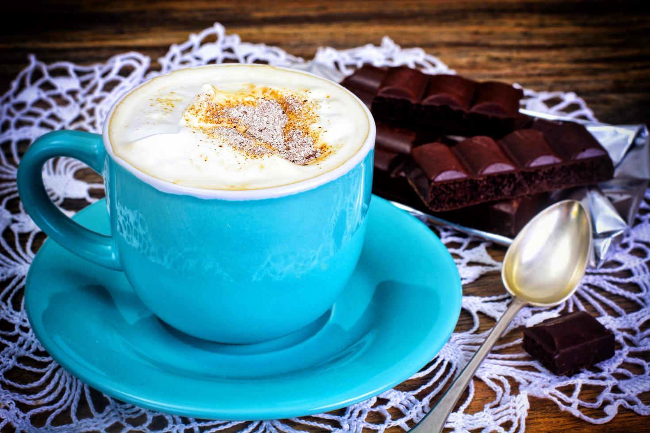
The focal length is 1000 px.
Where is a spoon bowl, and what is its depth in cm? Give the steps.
Position in the image: (549, 254)
Endpoints: (523, 298), (580, 205)
Apparent size = √((580 - 523)² + (298 - 205)²) = 109 px
Real size ≈ 4.2 cm
Distance from the camera = focal length × real size / apparent size = 1000 × 4.2 / 109 = 38.5 cm
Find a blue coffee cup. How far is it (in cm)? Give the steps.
Position in the image: (215, 239)
Endpoints: (23, 203), (355, 265)
Apparent size = √((355 - 23)² + (265 - 203)²) = 338 px
Real size ≈ 10.3 cm
Distance from the camera = focal length × real size / apparent size = 1000 × 10.3 / 338 = 30.5 cm
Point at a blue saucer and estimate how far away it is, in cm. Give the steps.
Position in the image: (262, 372)
Endpoints: (44, 343), (457, 320)
Apparent size = √((457 - 44)² + (343 - 320)²) = 414 px
Real size ≈ 13.2 cm
Distance from the camera = focal length × real size / apparent size = 1000 × 13.2 / 414 = 31.9 cm
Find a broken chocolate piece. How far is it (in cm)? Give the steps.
Position in the image: (569, 343)
Endpoints: (522, 344), (613, 341)
Apparent size = √((613 - 522)² + (344 - 341)²) = 91 px
Real size ≈ 3.1 cm
Distance from the camera = focal length × real size / apparent size = 1000 × 3.1 / 91 = 34.1 cm
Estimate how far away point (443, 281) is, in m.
0.34
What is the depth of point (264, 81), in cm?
35.0
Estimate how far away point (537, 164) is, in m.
0.43
